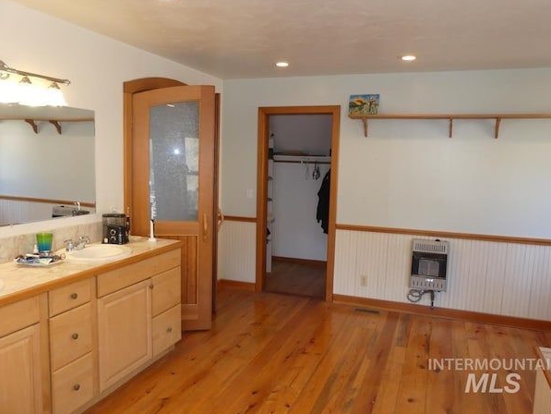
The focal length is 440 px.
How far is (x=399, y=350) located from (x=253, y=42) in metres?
2.68

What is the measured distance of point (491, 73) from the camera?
4.06 metres

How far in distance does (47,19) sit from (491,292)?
429 centimetres

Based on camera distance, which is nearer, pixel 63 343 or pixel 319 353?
pixel 63 343

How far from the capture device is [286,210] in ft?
21.1

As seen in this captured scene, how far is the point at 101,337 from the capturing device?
8.56 ft

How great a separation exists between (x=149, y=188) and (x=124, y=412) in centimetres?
169

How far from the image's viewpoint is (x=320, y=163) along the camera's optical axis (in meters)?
6.21

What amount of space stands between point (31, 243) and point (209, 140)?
1.51m

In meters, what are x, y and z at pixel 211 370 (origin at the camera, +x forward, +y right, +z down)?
(3.14, -0.46, 1.17)

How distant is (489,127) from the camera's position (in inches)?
162

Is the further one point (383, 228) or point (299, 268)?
point (299, 268)

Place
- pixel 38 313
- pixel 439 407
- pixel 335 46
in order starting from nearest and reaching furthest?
1. pixel 38 313
2. pixel 439 407
3. pixel 335 46

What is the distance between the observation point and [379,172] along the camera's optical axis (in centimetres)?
447

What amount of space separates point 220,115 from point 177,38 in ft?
5.57

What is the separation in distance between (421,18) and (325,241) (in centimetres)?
405

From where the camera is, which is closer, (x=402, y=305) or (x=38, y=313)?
(x=38, y=313)

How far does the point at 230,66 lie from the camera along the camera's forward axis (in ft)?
13.7

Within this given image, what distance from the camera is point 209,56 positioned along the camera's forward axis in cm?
379

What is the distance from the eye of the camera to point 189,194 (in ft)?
12.2

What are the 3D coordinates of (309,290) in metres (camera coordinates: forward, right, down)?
(5.16, 0.40, 0.98)

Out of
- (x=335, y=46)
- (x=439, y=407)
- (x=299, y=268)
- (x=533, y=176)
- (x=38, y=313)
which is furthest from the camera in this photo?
(x=299, y=268)

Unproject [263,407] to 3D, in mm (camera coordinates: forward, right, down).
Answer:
(2689, -74, 1229)
